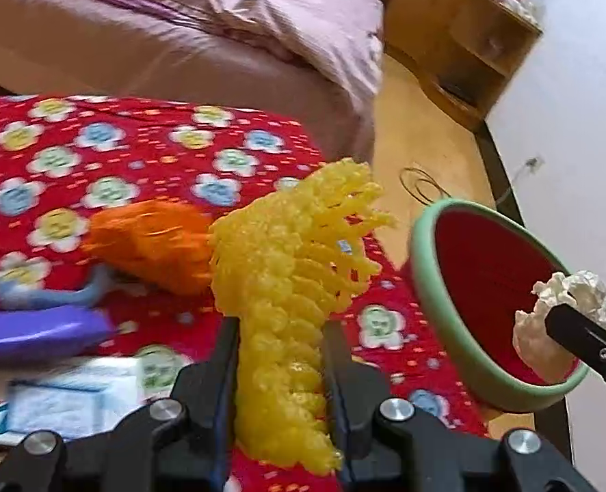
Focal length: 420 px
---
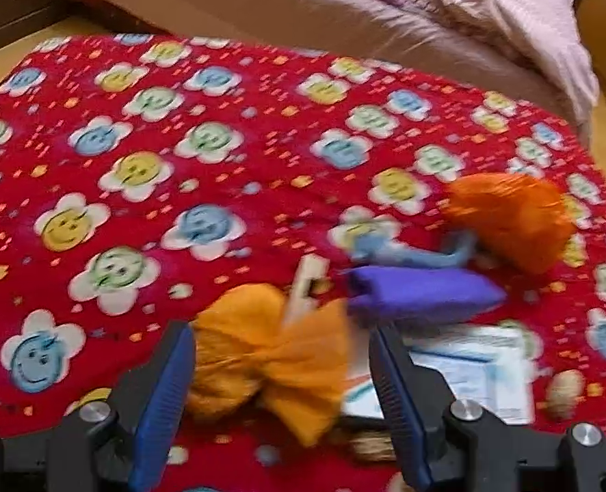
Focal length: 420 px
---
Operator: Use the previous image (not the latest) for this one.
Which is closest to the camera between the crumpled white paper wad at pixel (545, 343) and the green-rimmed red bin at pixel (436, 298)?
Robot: the crumpled white paper wad
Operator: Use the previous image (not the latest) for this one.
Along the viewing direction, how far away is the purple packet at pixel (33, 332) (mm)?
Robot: 163 mm
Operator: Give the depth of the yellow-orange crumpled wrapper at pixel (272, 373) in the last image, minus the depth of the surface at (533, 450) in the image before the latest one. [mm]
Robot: 87 mm
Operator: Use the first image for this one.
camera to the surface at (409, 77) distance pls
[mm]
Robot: 2739 mm
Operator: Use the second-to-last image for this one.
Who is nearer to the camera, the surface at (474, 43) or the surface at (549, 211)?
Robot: the surface at (549, 211)
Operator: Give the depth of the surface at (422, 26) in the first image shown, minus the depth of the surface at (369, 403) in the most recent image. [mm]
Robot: 2507 mm
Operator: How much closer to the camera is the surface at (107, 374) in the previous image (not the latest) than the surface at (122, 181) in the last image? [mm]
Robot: 39 mm
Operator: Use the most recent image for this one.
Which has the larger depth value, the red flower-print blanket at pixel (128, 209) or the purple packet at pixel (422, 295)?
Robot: the red flower-print blanket
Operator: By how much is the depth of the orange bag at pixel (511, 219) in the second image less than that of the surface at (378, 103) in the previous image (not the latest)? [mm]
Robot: 1951 mm
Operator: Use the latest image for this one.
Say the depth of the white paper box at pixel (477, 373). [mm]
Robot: 169 mm
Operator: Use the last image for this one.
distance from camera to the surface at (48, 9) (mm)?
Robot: 1300 mm
